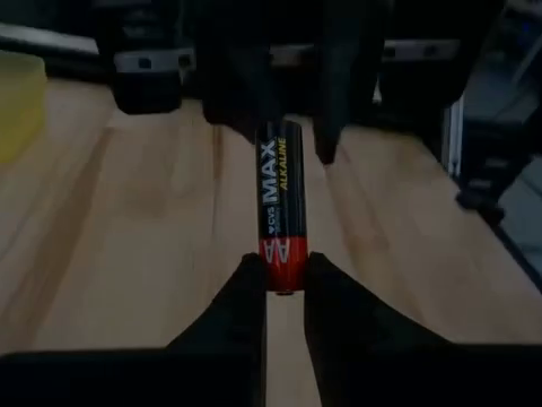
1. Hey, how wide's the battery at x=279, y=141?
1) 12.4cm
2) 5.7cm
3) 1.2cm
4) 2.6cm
3) 1.2cm
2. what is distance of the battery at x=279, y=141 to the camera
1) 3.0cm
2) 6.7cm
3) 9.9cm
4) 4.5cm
3) 9.9cm
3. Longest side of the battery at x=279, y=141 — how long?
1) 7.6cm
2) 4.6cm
2) 4.6cm
